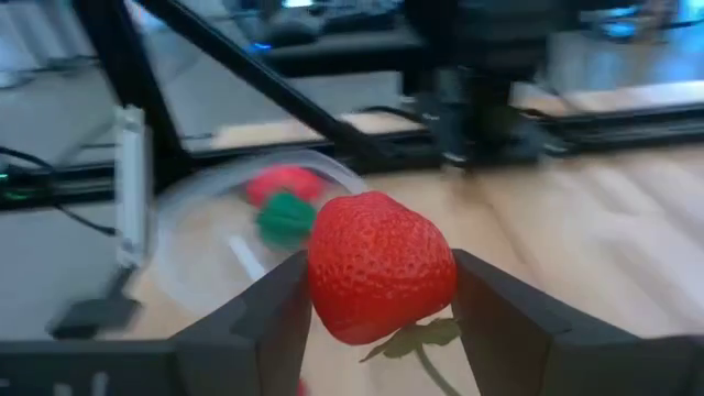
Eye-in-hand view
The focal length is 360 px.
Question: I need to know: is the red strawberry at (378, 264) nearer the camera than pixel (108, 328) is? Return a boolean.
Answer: true

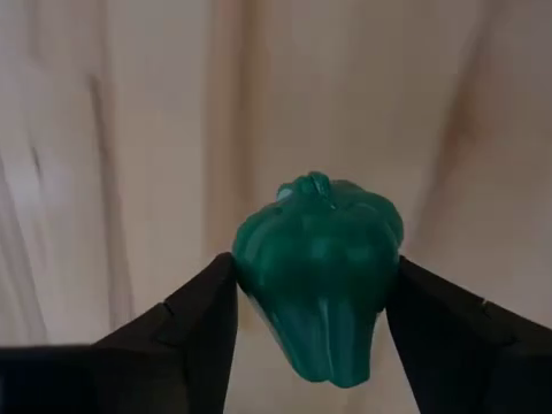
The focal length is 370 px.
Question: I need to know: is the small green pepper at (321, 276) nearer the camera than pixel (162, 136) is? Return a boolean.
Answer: true

